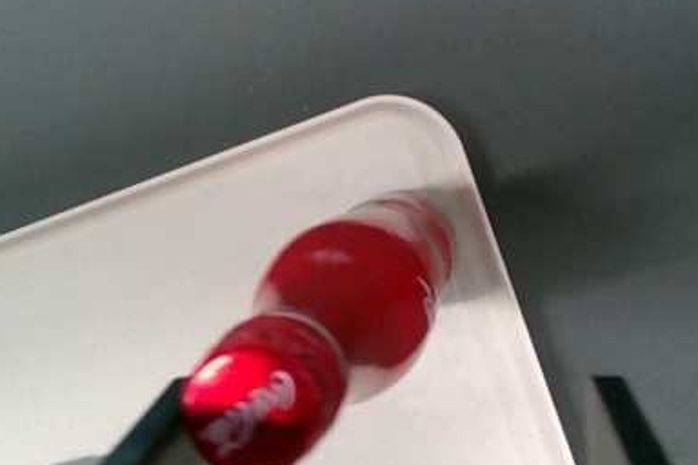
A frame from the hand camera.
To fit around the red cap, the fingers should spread 1.2 inches.
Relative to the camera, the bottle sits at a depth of 6.6 inches.
